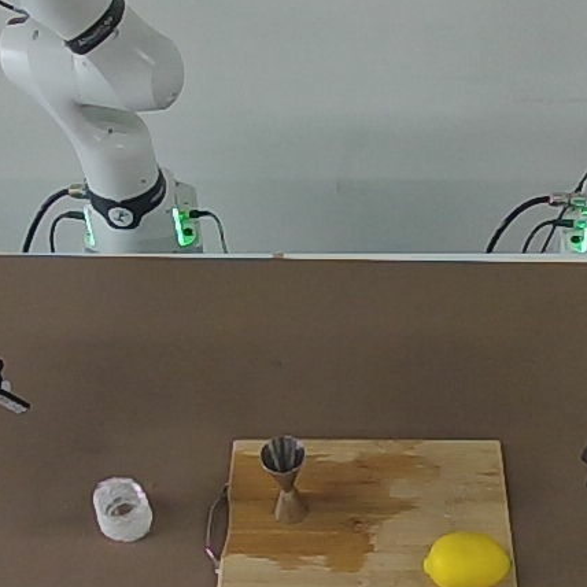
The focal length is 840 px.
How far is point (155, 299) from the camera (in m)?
1.199
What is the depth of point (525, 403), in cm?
109.6
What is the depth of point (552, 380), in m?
1.118
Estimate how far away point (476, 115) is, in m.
1.778
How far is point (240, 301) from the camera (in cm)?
119.5
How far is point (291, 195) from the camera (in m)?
1.944
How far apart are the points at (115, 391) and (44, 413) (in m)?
0.092
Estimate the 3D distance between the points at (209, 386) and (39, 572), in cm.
31.2
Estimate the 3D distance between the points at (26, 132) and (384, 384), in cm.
116.1
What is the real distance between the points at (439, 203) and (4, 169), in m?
0.979
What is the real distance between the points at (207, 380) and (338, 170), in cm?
94.7
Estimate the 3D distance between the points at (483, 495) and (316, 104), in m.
1.094
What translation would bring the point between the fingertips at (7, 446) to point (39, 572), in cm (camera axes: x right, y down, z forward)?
0.9, 14.4, 6.3
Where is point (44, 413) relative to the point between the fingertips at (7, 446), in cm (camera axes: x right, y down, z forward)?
-3.5, -3.4, 19.1
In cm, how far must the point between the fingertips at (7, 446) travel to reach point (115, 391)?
23.3
